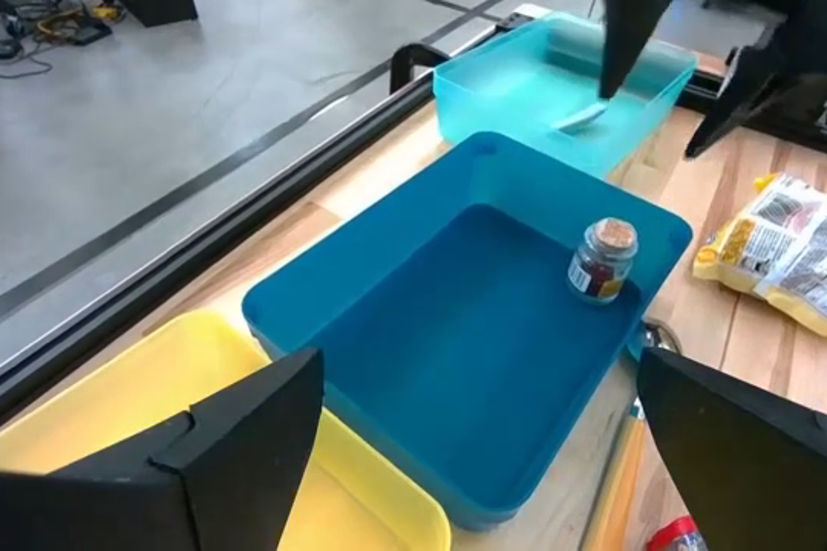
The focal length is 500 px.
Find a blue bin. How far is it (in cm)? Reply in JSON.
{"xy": [452, 329], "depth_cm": 35.6}
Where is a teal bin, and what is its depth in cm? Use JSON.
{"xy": [567, 84], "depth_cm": 61.4}
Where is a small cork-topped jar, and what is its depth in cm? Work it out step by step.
Position in the image: (604, 260)
Edge pixels: (584, 300), (622, 220)
Apparent size = sqrt((622 - 584)**2 + (300 - 220)**2) = 89 px
Actual size ~ 6.6 cm
Distance = focal length * actual size / apparent size = 500 * 6.6 / 89 = 37.1 cm
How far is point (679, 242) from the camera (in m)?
0.348
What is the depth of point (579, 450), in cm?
30.2
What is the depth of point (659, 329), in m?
0.366
